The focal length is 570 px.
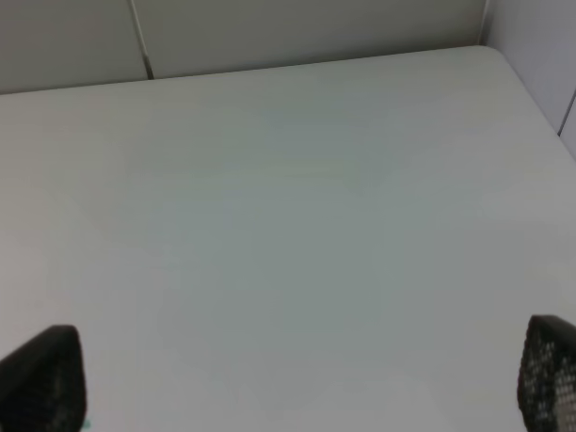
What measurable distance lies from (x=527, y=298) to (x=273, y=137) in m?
0.283

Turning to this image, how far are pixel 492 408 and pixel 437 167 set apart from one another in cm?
23.9

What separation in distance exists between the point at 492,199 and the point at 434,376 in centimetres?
19.0

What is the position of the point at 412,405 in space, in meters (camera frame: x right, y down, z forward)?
(0.083, 0.126, 0.385)

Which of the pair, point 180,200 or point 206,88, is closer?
point 180,200

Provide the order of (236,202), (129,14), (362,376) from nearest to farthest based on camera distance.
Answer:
(362,376), (236,202), (129,14)

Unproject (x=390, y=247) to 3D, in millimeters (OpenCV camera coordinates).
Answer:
(86, 26, 480)

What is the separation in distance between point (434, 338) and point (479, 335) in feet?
0.108

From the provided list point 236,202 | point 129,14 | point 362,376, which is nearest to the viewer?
point 362,376

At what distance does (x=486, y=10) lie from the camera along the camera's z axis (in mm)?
695

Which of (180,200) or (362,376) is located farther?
(180,200)

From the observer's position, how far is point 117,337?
1.411ft

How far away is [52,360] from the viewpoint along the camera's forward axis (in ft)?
0.324

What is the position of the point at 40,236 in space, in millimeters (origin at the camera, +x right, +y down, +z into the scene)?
(-216, 18, 503)

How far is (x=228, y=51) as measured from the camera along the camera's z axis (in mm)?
678

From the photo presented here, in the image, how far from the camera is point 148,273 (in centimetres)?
47.1

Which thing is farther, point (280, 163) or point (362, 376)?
point (280, 163)

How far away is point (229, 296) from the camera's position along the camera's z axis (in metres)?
0.451

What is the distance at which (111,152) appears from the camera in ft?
1.905

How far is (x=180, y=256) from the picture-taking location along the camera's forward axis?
0.481 meters

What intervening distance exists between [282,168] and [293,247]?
10.0 cm

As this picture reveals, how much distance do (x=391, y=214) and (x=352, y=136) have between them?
0.366ft

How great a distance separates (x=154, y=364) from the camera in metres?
0.414
